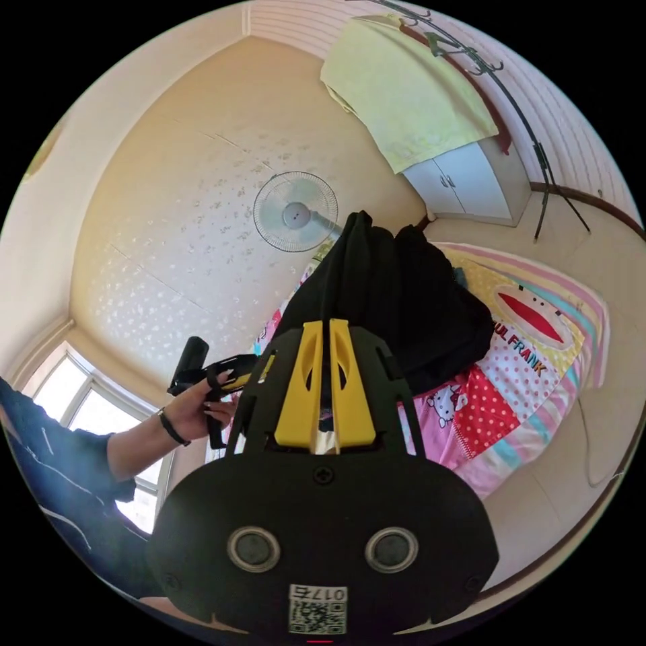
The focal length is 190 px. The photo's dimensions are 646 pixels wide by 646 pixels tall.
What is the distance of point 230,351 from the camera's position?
1.760 metres

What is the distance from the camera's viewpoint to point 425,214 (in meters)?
1.453
